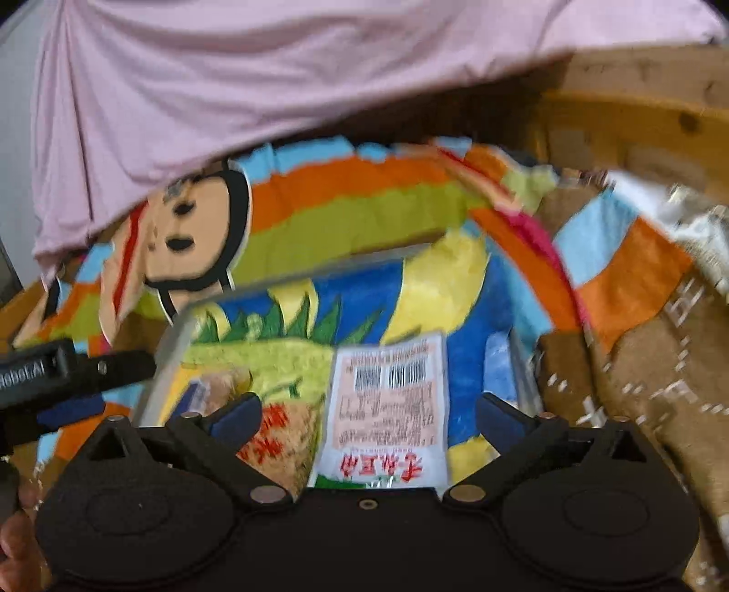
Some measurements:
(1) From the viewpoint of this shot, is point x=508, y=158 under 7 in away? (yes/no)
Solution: No.
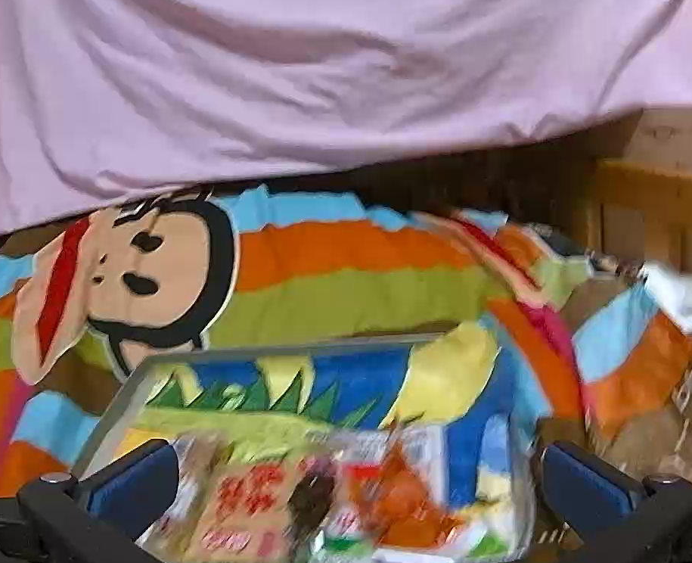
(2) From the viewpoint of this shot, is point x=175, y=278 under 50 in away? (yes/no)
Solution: Yes.
